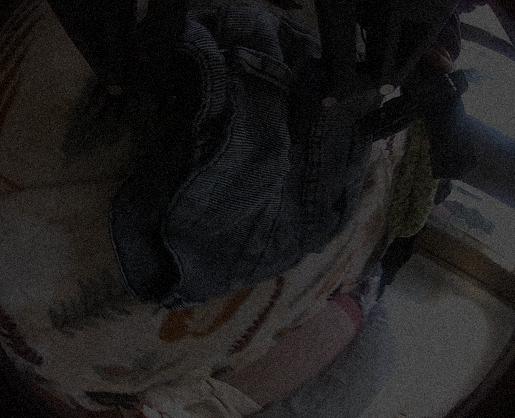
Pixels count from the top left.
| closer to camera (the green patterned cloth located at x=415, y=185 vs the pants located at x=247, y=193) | pants |
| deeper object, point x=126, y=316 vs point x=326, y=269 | point x=326, y=269 |
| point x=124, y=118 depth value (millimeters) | 90 |
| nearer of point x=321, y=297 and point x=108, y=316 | point x=108, y=316 |
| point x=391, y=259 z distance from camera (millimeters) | 707 |
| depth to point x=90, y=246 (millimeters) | 99 |
